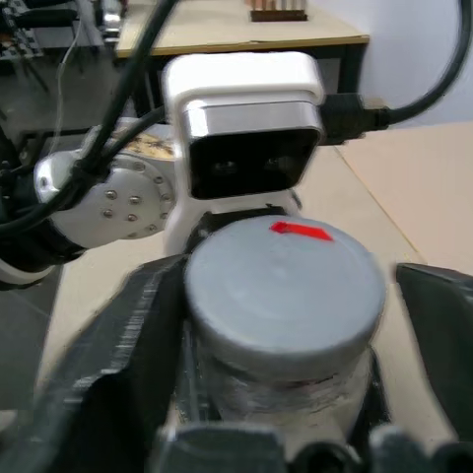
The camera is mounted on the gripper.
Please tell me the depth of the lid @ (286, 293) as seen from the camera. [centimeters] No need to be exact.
8 centimeters
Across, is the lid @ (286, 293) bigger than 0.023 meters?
Yep
